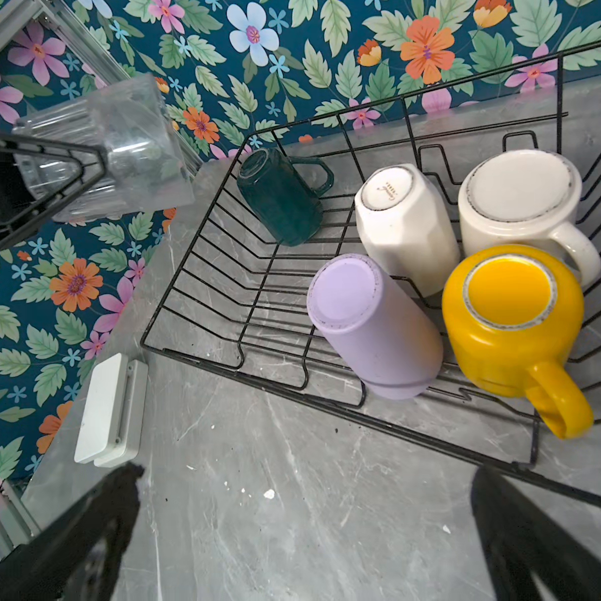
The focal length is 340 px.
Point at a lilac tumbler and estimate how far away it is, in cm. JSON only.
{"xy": [379, 330], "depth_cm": 23.2}
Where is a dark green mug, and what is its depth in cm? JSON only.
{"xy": [282, 199], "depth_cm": 42.6}
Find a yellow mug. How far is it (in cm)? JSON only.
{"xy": [513, 301], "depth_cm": 20.9}
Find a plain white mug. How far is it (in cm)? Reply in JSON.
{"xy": [519, 195], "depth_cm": 25.9}
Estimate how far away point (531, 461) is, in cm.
26.6
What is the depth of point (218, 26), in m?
0.547
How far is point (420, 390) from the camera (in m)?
0.303
